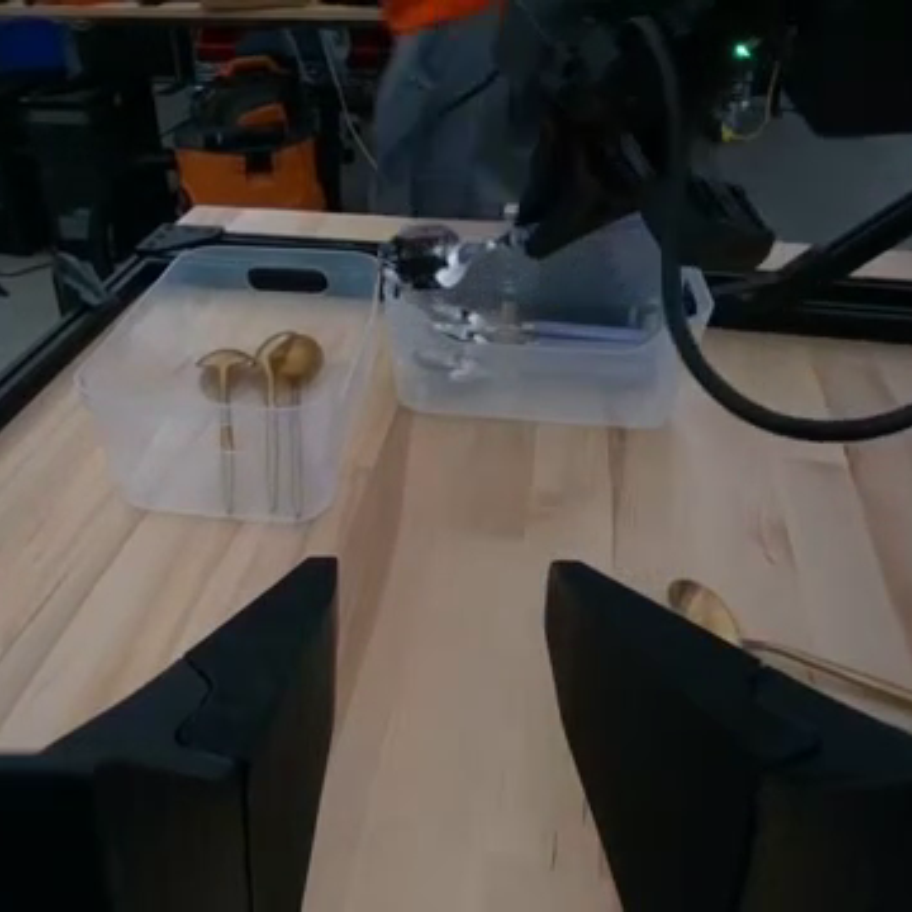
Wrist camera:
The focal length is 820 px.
Prompt: Robot, is the gold spoon at pixel (x=837, y=665) under 10 cm from your finger tips?
A. Yes
B. No
Response: B. No

